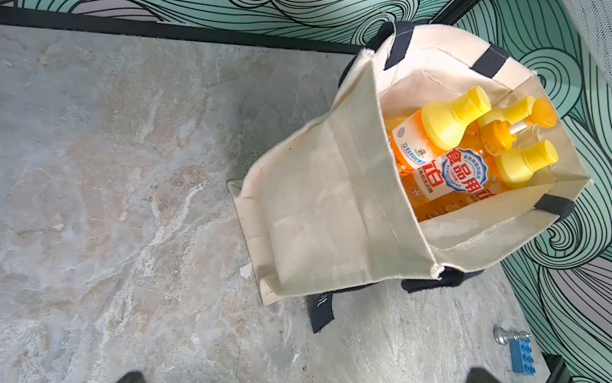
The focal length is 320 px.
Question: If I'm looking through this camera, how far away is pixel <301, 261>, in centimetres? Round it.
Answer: about 32 cm

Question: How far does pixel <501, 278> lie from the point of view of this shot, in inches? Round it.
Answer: about 27 in

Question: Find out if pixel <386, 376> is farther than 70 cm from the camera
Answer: no

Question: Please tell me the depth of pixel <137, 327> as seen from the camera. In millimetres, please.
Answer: about 310 mm

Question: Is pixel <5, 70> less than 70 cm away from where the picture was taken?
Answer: yes

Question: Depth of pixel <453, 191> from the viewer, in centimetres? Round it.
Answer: about 40 cm

